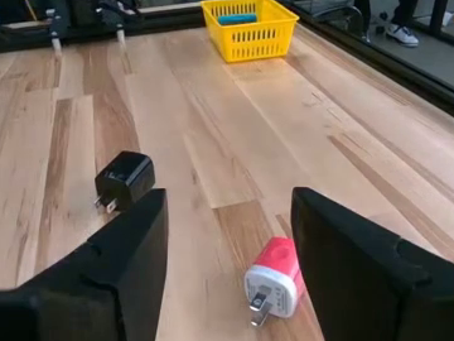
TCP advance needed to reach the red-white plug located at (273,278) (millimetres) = 83
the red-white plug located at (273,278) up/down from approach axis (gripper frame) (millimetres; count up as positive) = -95
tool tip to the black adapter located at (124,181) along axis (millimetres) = 180
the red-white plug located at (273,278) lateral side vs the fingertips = right
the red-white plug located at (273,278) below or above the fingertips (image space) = below
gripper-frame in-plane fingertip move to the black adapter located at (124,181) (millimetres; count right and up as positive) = [-66, -86]
